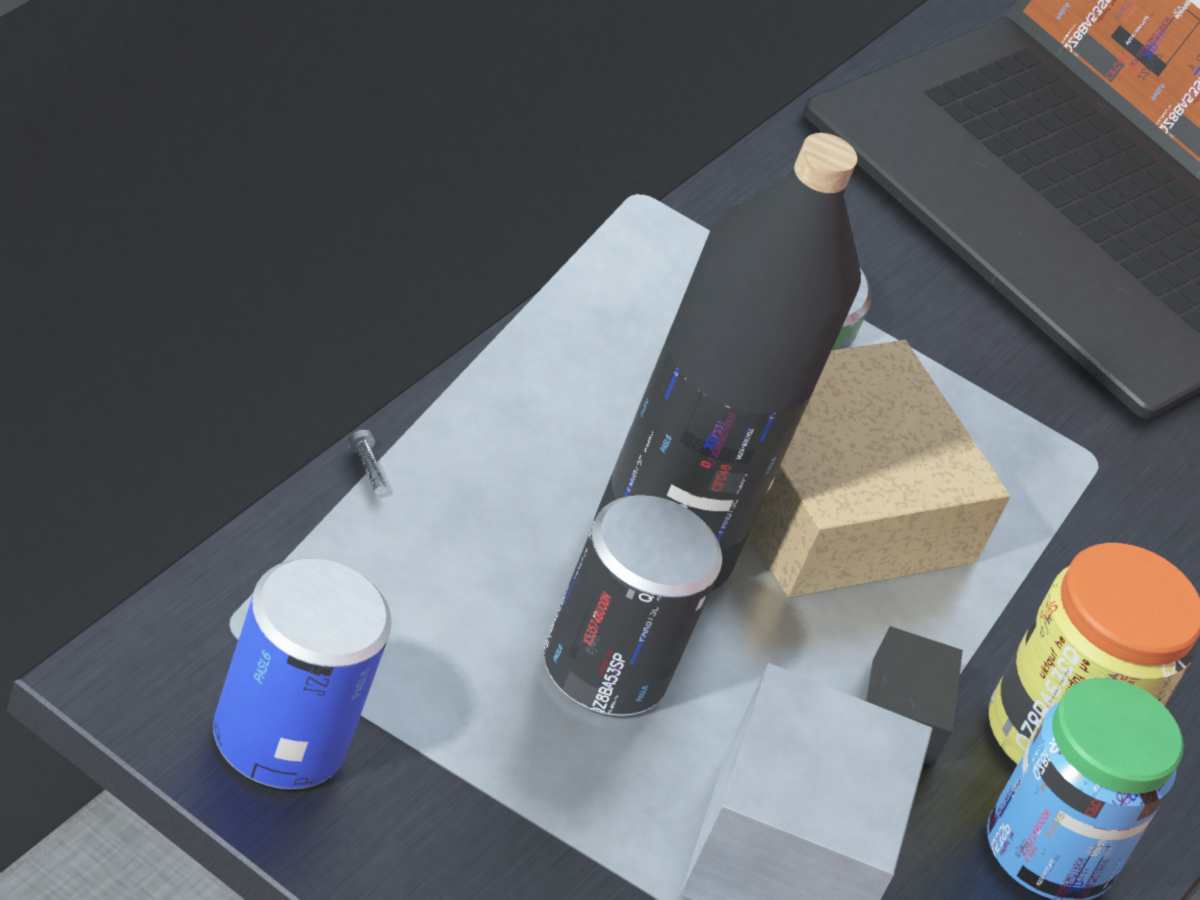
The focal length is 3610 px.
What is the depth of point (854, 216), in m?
2.405
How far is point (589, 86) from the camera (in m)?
2.832
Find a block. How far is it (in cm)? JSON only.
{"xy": [917, 683], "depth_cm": 207.0}
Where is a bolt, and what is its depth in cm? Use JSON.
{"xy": [363, 448], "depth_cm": 210.7}
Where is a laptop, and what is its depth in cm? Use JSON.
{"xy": [1058, 174], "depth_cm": 247.8}
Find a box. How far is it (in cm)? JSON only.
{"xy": [808, 797], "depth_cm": 191.9}
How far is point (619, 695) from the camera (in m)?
2.013
